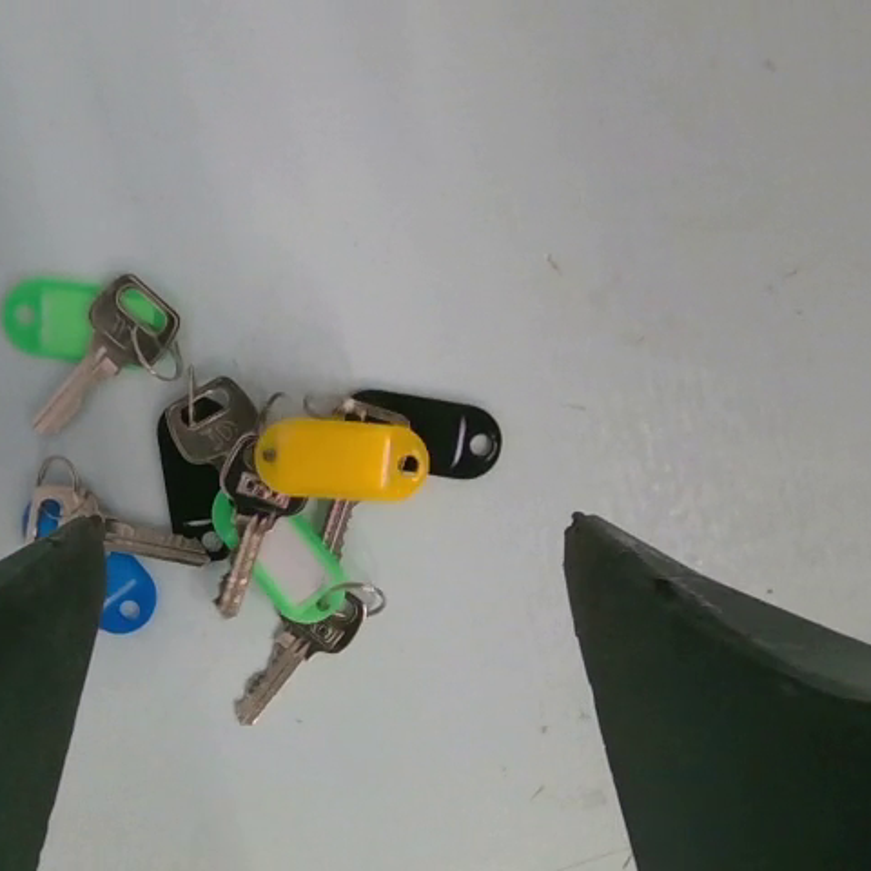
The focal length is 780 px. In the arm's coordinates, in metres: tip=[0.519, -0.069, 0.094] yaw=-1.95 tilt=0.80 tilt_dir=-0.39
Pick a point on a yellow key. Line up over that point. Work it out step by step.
Yellow key: pixel (352, 461)
Spot straight below the gripper: (336, 488)
Offset right in the image ≈ 0.005 m
Offset up in the image ≈ 0.007 m
Image right, in the arm's axes = (cos(yaw), sin(yaw)) = (cos(-1.95), sin(-1.95)) = (-0.370, -0.929)
Image up, in the arm's axes = (-sin(yaw), cos(yaw)) = (0.929, -0.370)
Move = offset right * image right + offset up * image up = 0.005 * (-0.370, -0.929) + 0.007 * (0.929, -0.370) = (0.005, -0.007) m
New position = tip + move = (0.519, -0.069) + (0.005, -0.007) = (0.524, -0.076) m
Distance to move = sqrt(0.005^2 + (-0.007)^2) = 0.009 m
Lined up before moving (within 0.02 m)? 0.009 < 0.02, so yes
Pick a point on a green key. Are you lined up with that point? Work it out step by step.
Green key: pixel (48, 300)
Spot straight below the gripper: (336, 488)
Offset right in the image ≈ -0.080 m
Offset up in the image ≈ 0.052 m
Image right, in the arm's axes = (cos(yaw), sin(yaw)) = (cos(-1.95), sin(-1.95)) = (-0.370, -0.929)
Image up, in the arm's axes = (-sin(yaw), cos(yaw)) = (0.929, -0.370)
Move = offset right * image right + offset up * image up = -0.080 * (-0.370, -0.929) + 0.052 * (0.929, -0.370) = (0.078, 0.055) m
New position = tip + move = (0.519, -0.069) + (0.078, 0.055) = (0.597, -0.014) m
Distance to move = sqrt(0.078^2 + 0.055^2) = 0.095 m
Lined up (within 0.02 m)? 0.095 >= 0.02, so no
